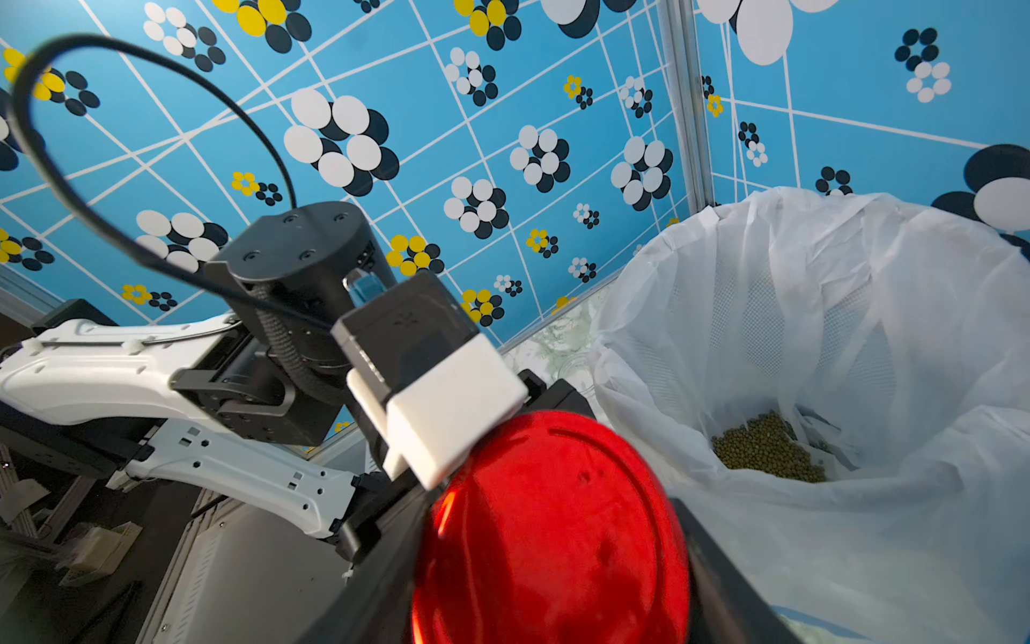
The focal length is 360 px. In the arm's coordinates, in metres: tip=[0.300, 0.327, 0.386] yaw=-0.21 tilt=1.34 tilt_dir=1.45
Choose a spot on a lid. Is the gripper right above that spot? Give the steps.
Lid: at (558, 536)
Going straight down, the gripper lands at: (537, 519)
Error right in the picture ≈ 0.012 m
Error up in the picture ≈ -0.013 m
Picture right, in the arm's axes = (cos(yaw), sin(yaw)) = (cos(-0.21), sin(-0.21)) = (0.978, -0.208)
Picture up, in the arm's axes = (-sin(yaw), cos(yaw)) = (0.208, 0.978)
Move = error right × picture right + error up × picture up = 0.012 × (0.978, -0.208) + (-0.013) × (0.208, 0.978) = (0.009, -0.015) m
New position = tip + move = (0.300, 0.327) + (0.009, -0.015) = (0.309, 0.312) m
Length of the move = √(0.009² + (-0.015)²) = 0.017 m
Lined up (within 0.02 m)? 0.017 < 0.02, so yes
